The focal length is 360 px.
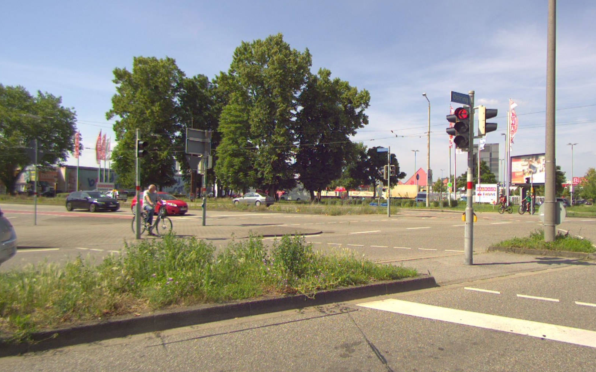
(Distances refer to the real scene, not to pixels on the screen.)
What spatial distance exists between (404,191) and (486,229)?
62026mm

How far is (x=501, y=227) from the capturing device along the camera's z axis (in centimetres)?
1414

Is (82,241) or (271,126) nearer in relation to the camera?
(82,241)

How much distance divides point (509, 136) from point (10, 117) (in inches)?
3253

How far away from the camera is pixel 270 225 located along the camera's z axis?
1584 cm

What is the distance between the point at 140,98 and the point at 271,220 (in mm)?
44887

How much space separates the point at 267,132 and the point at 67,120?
5506 centimetres

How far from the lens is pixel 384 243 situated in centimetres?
1037

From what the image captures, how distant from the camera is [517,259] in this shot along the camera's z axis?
293 inches

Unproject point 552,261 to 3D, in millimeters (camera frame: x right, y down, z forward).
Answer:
(5241, 1499, 7188)

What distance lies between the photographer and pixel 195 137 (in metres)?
17.4

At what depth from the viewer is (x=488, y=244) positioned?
8922mm

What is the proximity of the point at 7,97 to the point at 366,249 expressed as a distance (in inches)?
3486

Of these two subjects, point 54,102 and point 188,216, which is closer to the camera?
point 188,216

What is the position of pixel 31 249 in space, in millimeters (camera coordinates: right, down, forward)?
(-4016, 926, 5785)

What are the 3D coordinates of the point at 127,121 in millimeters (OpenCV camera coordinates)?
(-25641, -9434, 56955)

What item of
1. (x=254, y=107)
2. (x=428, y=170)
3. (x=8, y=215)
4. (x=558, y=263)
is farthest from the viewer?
(x=254, y=107)

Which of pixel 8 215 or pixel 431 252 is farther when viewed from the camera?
pixel 431 252

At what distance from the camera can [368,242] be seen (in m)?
10.5

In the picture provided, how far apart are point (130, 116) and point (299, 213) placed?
44.1 metres

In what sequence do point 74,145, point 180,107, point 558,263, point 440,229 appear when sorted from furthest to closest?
1. point 74,145
2. point 180,107
3. point 440,229
4. point 558,263

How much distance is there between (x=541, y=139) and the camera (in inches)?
336

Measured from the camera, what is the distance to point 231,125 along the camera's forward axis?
51.8 m
